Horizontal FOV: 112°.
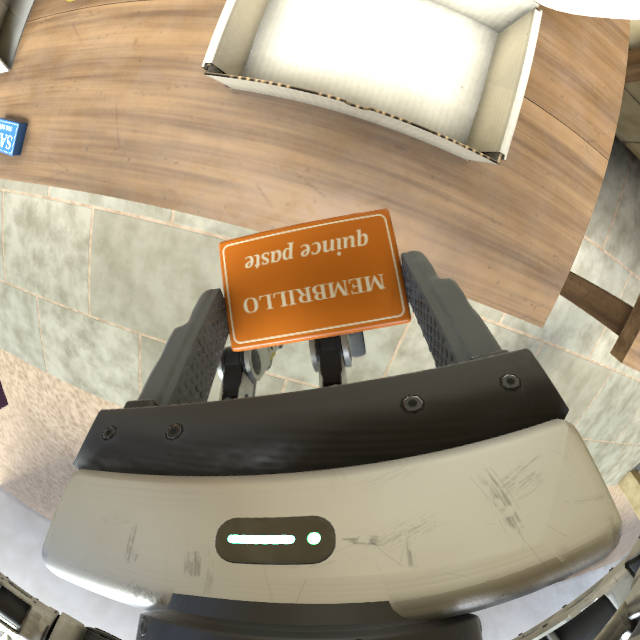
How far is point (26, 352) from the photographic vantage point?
4.638 feet

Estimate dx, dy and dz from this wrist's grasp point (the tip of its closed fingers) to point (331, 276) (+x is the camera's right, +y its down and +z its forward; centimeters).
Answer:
(0.9, -0.5, -0.6)

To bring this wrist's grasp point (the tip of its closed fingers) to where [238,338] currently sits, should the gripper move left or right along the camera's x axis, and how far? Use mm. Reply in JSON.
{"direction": "left", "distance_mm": 34}

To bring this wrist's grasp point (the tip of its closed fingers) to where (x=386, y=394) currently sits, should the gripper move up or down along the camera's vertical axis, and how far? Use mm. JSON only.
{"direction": "down", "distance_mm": 30}

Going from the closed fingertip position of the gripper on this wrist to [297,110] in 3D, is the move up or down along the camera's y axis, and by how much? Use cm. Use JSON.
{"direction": "up", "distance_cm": 20.5}

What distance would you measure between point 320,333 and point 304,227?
0.050 meters

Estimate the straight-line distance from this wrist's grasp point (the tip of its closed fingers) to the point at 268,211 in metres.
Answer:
0.223

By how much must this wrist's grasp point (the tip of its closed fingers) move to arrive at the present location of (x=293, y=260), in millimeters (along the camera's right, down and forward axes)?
(-8, -12, -3)

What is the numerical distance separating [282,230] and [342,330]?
0.055 meters

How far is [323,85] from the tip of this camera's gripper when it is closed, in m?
0.262

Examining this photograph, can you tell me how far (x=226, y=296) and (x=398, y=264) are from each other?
0.082 m

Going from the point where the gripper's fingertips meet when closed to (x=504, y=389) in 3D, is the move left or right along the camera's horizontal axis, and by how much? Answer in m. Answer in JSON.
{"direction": "right", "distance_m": 0.040}

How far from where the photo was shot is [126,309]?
1.277 m

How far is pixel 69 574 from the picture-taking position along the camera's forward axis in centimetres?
3.6

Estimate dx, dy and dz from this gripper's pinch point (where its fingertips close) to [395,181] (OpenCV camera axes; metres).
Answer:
(0.085, -0.134, 0.172)

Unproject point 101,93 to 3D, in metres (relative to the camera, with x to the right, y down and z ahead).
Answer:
(-0.271, -0.281, 0.272)

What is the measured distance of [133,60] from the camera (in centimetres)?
25.8

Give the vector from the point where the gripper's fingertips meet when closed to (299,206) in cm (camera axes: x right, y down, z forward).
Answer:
(-1.8, -10.8, 18.7)

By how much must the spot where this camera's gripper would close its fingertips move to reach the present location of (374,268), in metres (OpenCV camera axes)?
(0.028, -0.008, -0.008)

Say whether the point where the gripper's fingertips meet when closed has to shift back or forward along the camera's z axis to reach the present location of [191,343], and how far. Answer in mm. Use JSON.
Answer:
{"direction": "back", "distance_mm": 36}
